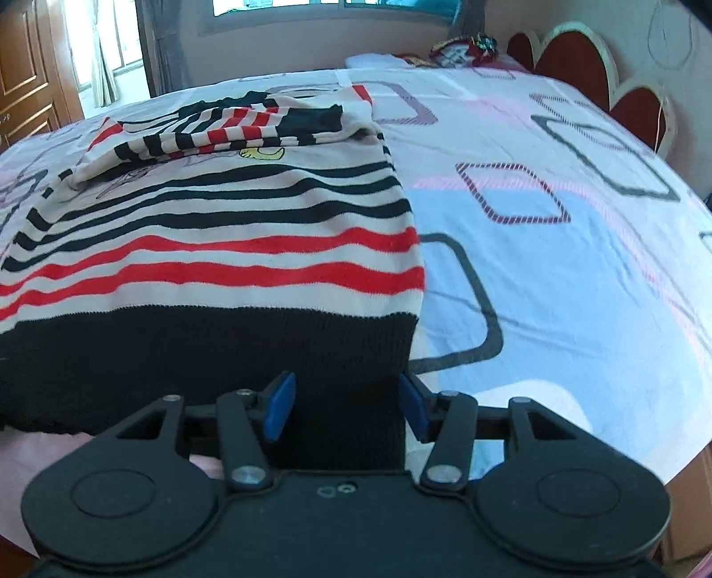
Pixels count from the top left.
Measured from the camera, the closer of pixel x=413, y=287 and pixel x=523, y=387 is pixel x=523, y=387.
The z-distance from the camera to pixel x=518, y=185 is 30 centimeters.
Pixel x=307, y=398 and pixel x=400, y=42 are 229 centimeters apart.
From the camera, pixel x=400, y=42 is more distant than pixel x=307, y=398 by 146 centimeters.
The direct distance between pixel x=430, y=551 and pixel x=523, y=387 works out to 15 centimeters.
